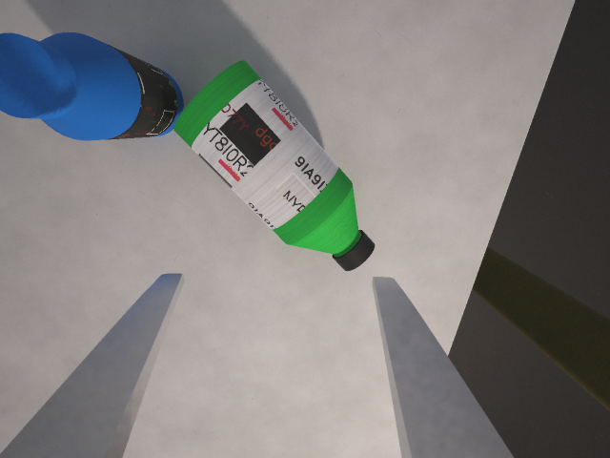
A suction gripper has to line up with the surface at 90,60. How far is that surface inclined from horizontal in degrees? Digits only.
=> 66
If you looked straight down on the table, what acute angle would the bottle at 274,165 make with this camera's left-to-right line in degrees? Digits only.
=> 48
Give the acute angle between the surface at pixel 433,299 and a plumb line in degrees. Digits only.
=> 90
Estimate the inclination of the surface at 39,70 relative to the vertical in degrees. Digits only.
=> 90
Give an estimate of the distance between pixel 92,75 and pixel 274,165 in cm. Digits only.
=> 10.0
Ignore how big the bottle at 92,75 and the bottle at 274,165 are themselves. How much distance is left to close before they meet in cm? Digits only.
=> 1.0
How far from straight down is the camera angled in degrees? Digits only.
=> 16
